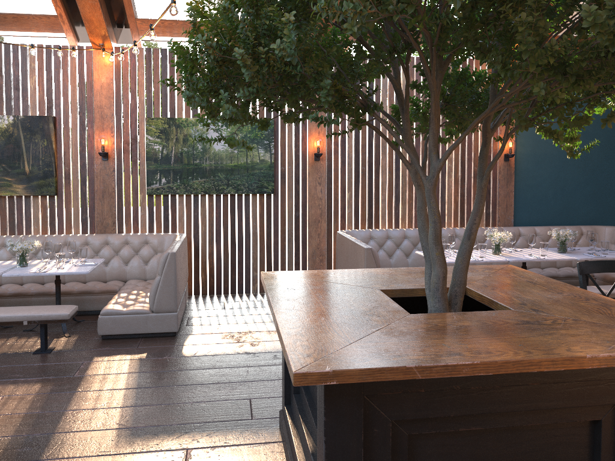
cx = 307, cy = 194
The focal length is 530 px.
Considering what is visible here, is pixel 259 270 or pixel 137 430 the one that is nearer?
pixel 137 430

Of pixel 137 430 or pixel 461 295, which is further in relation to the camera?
pixel 137 430

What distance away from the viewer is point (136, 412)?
3658 mm

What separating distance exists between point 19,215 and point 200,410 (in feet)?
14.2

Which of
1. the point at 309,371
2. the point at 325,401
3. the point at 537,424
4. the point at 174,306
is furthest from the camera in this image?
the point at 174,306

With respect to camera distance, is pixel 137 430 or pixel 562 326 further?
pixel 137 430

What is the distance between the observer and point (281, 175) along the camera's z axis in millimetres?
7143

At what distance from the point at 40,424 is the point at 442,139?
318cm

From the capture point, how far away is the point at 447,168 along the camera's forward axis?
7.49 metres

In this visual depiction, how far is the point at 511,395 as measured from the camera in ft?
6.80

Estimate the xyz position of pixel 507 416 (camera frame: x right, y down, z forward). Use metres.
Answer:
(0.80, 0.88, 2.12)

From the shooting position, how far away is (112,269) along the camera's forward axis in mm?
6555

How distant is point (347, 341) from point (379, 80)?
5677 mm

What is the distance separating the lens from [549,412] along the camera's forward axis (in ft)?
7.03

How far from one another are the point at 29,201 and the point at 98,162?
3.23 feet

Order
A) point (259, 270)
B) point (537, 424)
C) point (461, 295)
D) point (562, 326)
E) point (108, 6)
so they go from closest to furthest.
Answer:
point (537, 424), point (562, 326), point (461, 295), point (108, 6), point (259, 270)

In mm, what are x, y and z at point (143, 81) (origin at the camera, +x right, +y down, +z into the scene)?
(-2108, -1448, 6821)

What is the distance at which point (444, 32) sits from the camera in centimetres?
219

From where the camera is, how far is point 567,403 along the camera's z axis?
2109 millimetres

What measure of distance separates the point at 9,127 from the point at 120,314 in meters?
3.02

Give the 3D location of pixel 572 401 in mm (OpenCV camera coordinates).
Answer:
(1051, 821, 2112)

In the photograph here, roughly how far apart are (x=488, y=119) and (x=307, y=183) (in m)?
4.51

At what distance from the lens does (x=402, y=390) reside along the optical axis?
6.43 feet
